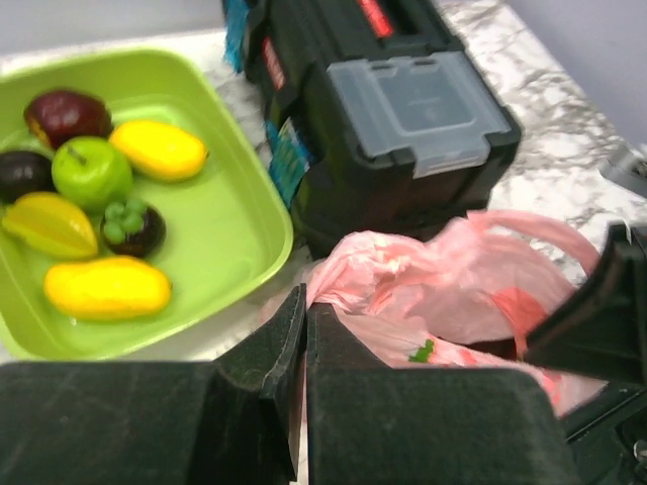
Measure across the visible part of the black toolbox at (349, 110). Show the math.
Real size ≈ 21.5 cm
Edge pixels: (269, 140), (473, 66)
Size in the image = sqrt((473 - 269)^2 + (140 - 66)^2) = 217 px
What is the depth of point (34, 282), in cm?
40.0
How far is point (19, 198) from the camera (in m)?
0.414
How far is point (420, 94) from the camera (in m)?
0.351
